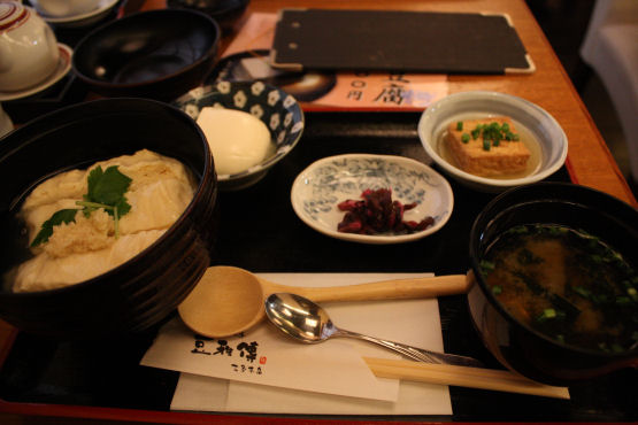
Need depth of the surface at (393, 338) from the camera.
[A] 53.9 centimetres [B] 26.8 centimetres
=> B
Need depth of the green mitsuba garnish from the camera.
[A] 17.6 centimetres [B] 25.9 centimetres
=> B
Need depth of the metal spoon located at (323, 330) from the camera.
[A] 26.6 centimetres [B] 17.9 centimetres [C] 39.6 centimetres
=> A
